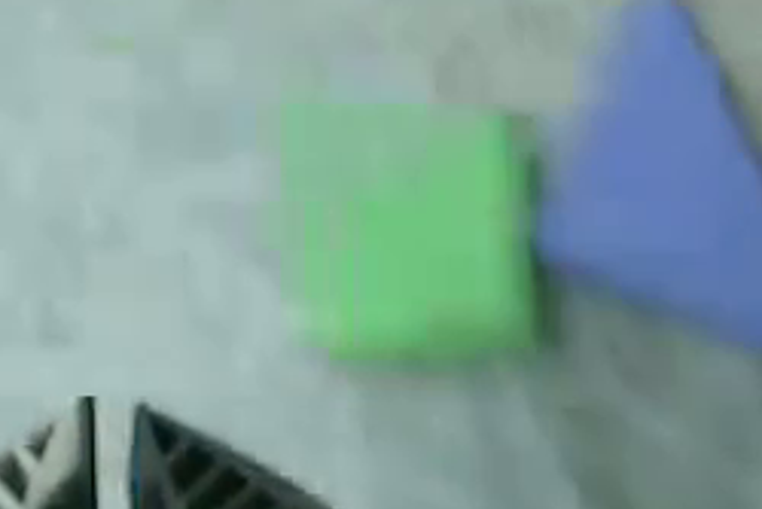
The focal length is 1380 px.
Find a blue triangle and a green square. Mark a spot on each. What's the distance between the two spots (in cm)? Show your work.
Blue triangle: pixel (678, 202), depth ≈ 19.5 cm
Green square: pixel (406, 233), depth ≈ 21.0 cm
Gap across the image ≈ 3.6 cm
Depth gap = 21.0 − 19.5 = 1.5 cm
Total distance = √(gap across the image² + depth gap²) = √(3.6² + 1.5²) = 3.9 cm
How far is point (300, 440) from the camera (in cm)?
21.0
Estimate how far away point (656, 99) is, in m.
0.204
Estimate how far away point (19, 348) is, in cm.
23.6
